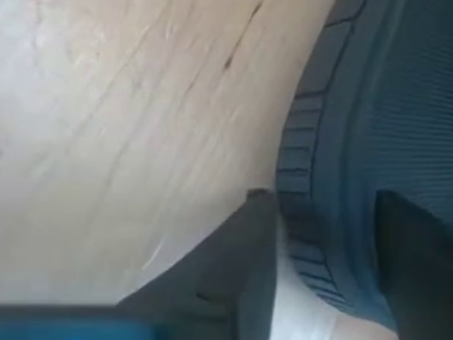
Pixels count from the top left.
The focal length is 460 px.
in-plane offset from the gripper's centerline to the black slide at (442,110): 42 millimeters to the right and 14 millimeters up.
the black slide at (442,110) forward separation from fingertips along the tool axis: 41 millimeters.
